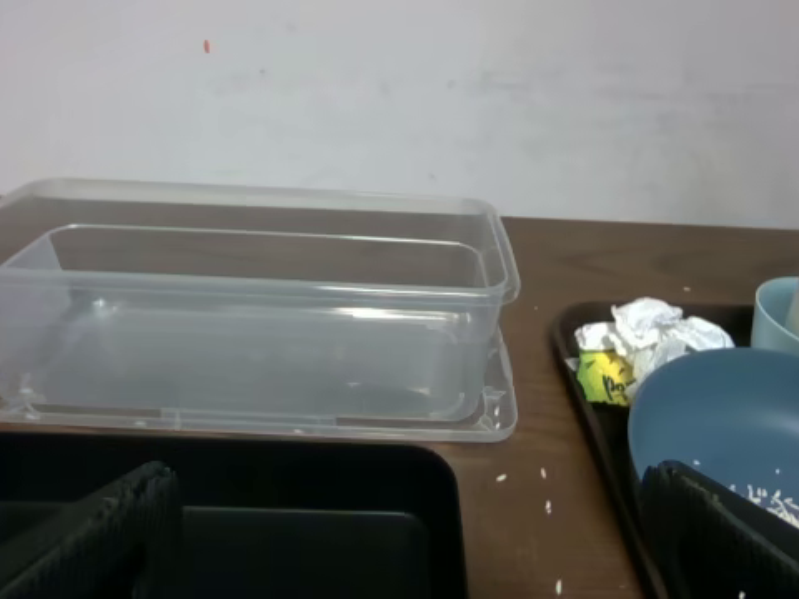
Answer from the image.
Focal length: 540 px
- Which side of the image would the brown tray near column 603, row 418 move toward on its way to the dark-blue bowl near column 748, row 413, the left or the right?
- right
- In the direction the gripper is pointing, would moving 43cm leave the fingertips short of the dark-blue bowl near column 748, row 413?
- no
